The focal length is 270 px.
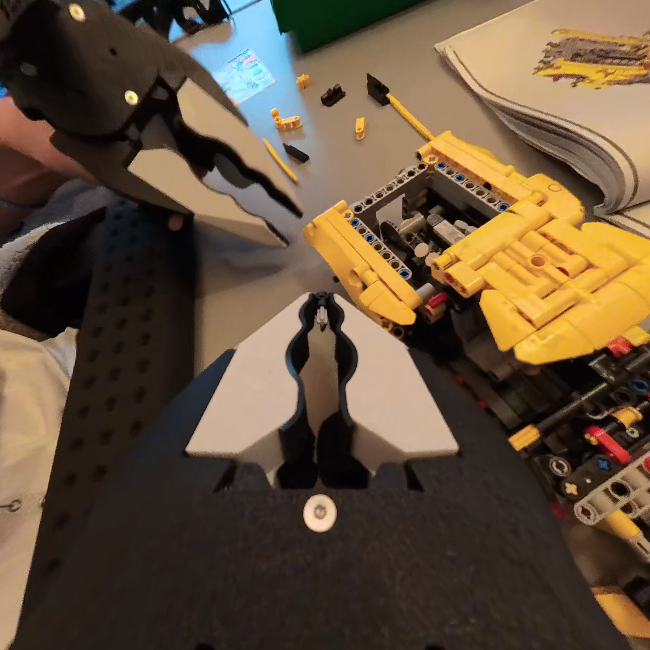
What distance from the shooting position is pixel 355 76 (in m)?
0.304

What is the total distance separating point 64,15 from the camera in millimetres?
141

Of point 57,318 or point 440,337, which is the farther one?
point 57,318

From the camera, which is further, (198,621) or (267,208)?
(267,208)

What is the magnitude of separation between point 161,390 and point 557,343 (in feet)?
0.705

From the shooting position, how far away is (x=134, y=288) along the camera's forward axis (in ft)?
0.750

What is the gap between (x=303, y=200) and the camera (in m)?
0.250

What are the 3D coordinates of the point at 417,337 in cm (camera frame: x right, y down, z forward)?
(5.3, 0.7, 15.7)

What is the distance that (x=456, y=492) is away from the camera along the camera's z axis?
0.184 feet

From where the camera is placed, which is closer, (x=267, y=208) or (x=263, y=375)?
(x=263, y=375)

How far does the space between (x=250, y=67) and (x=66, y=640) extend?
0.524m

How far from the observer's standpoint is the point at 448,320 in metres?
0.141

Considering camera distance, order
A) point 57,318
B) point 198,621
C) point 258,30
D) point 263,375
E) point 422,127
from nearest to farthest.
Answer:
point 198,621 < point 263,375 < point 422,127 < point 57,318 < point 258,30

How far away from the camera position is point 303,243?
0.230m

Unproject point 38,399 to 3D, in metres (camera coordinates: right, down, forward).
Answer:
(-0.236, 0.061, 0.225)

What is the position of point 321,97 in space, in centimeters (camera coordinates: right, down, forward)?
(-0.3, -24.5, 29.4)

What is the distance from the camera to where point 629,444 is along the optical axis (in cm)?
11.6

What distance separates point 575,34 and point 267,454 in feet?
1.335

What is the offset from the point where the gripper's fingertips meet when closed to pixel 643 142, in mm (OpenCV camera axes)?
(182, -89, 3)

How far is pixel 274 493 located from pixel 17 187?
0.316m

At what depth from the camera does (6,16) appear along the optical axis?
12.1 centimetres

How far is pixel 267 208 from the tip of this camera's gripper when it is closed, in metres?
0.151

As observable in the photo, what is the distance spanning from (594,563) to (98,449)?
270 millimetres

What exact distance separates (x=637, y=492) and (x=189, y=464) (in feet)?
0.513

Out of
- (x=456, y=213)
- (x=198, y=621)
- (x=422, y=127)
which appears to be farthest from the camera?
(x=422, y=127)

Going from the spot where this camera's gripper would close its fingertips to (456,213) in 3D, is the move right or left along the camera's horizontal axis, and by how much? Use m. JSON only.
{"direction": "right", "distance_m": 0.085}

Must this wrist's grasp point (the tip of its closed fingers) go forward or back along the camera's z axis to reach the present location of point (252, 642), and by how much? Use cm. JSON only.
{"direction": "back", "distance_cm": 11.5}
